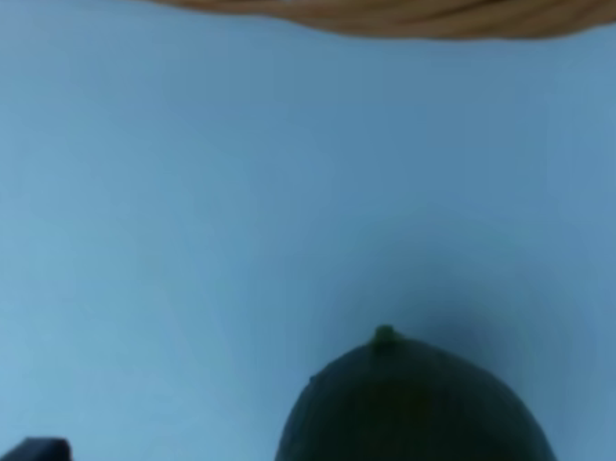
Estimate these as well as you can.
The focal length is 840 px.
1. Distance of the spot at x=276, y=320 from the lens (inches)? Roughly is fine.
8 inches.
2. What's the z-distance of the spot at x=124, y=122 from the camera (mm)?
209 millimeters.
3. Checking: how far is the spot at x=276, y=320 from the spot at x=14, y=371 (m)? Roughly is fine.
0.07 meters.
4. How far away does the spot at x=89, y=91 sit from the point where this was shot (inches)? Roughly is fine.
8 inches.
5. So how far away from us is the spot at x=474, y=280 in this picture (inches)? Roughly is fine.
8 inches.
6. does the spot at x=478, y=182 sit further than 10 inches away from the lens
No.
